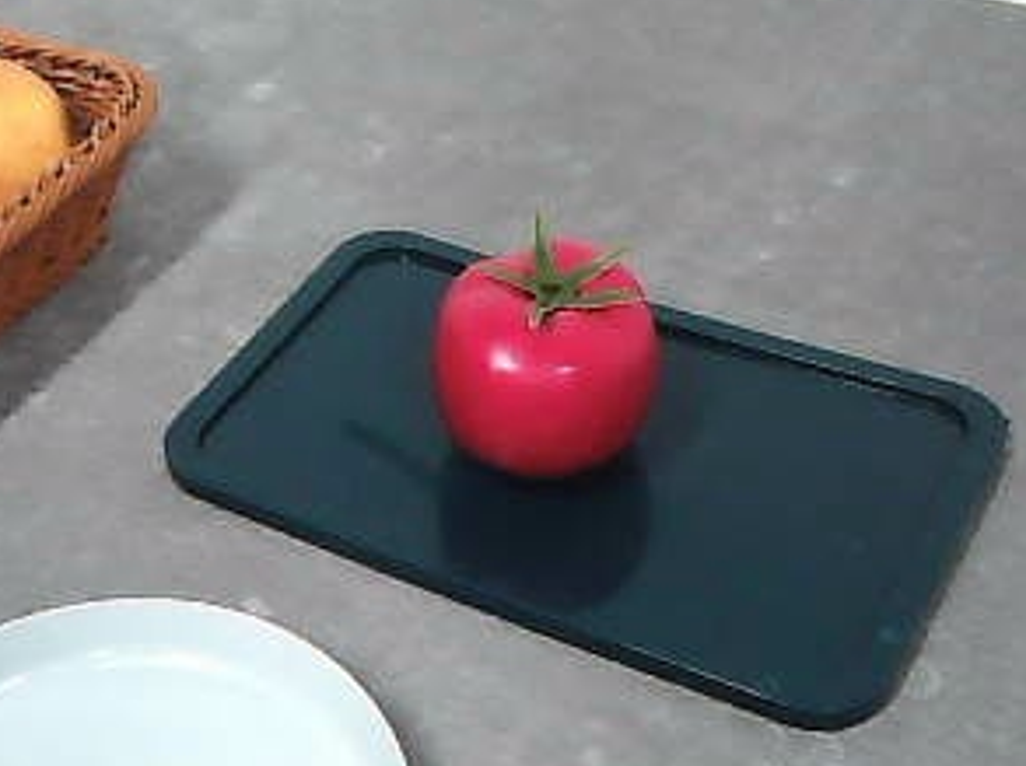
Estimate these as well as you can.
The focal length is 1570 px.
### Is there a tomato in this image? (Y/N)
Y

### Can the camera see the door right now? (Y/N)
N

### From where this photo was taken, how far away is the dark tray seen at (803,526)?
524 millimetres

